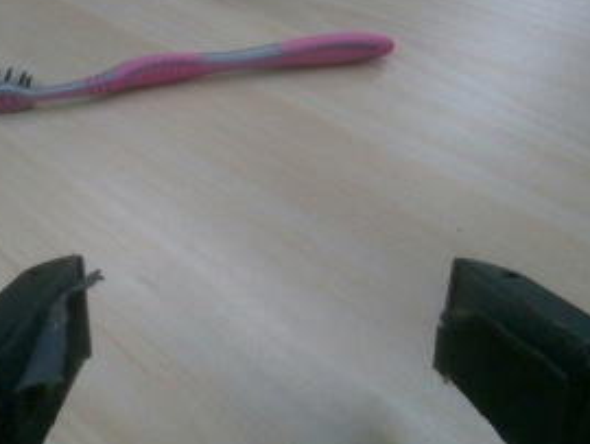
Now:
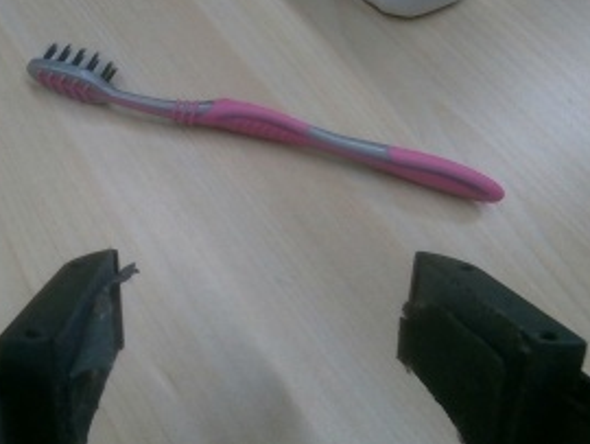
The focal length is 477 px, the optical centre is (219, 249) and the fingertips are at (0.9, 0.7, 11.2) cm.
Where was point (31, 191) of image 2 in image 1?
out of view
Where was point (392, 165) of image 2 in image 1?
[285, 57]
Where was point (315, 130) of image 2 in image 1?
[210, 55]
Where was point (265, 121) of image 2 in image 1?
[164, 64]
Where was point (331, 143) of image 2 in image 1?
[227, 61]
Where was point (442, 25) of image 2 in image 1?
out of view
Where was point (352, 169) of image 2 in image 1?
[256, 76]
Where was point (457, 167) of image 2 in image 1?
[339, 36]
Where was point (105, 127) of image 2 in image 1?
[38, 123]
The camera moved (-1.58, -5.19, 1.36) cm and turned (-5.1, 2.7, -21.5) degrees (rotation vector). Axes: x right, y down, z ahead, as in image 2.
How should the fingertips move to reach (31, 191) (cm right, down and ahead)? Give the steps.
Match in image 1: out of view, so can't triangulate
Depth by eye ≈ 16.3 cm
Right of the camera = (x − centre x) × depth ÷ focal length = (31 − 219) × 16.3 ÷ 477 = -6.4 cm
Down from the camera = (y − centre y) × depth ÷ focal length = (191 − 249) × 16.3 ÷ 477 = -2.0 cm
Offset = (right, down, depth) − fingertips = (-6.4, -2.0, 16.3) − (0.9, 0.7, 11.2) = (-7.3, -2.7, 5.1) cm
Would the fingertips close on that exact spot? no
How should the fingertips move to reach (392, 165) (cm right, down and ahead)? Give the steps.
Match in image 1: (285, 57)
Lens distortion: small
Corrected for the turn = (285, 57) rotated by (5.1, -2.7, 21.5) degrees = (340, 44)
Parallax in y = 44 − 165 = -121 px
Pixels from centre = 44 − 249 = -205 px
Depth = (focal length × move down − pixels from centre × move ahead) ÷ parallax = (477 × (-5.19) − (-205) × 1.36) ÷ (-121) = (-2475.63 − (-278.8)) ÷ (-121) = -2196.83 ÷ (-121) = 18.2 cm
Right of the camera = (x − centre x) × depth ÷ focal length = (392 − 219) × 18.2 ÷ 477 = 6.6 cm
Down from the camera = (y − centre y) × depth ÷ focal length = (165 − 249) × 18.2 ÷ 477 = -3.2 cm
Offset = (right, down, depth) − fingertips = (6.6, -3.2, 18.2) − (0.9, 0.7, 11.2) = (5.7, -3.9, 7.0) cm
Would the fingertips close on that exact spot? no
